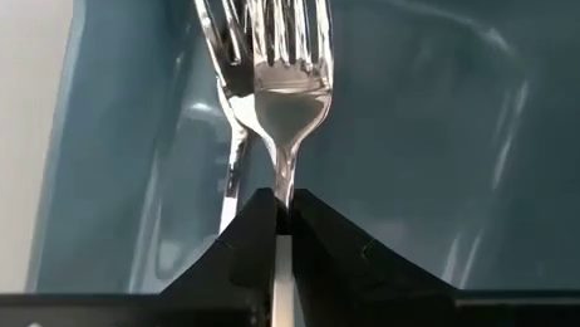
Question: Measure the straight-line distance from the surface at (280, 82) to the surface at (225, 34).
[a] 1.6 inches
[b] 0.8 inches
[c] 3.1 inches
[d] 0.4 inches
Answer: b

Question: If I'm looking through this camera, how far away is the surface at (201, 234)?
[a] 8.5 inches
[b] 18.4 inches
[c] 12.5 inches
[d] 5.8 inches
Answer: d

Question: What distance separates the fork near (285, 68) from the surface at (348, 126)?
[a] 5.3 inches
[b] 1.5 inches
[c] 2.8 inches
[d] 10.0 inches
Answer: b

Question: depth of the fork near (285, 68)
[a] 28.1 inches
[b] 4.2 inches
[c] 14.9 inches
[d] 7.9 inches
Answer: b

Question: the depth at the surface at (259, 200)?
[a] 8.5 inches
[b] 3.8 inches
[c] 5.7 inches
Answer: b

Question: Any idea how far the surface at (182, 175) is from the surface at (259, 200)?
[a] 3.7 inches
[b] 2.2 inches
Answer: b

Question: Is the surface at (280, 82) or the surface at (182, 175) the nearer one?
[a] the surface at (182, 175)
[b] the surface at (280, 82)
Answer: b

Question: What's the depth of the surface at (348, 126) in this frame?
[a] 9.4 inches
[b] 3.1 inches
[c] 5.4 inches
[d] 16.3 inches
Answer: c

